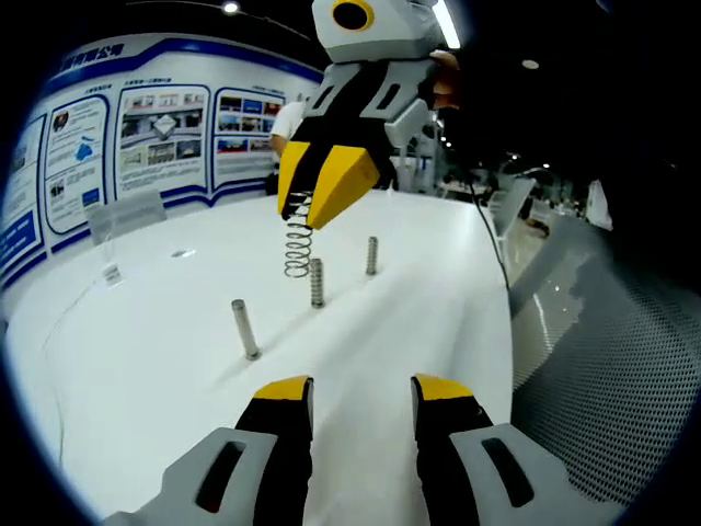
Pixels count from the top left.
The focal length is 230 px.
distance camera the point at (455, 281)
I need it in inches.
13.8 inches.
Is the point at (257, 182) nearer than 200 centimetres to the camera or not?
No.
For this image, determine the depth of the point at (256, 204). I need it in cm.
97.2 centimetres.
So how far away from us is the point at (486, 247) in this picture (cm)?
53.9 centimetres.
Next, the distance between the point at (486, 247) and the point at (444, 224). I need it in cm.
21.8 centimetres.
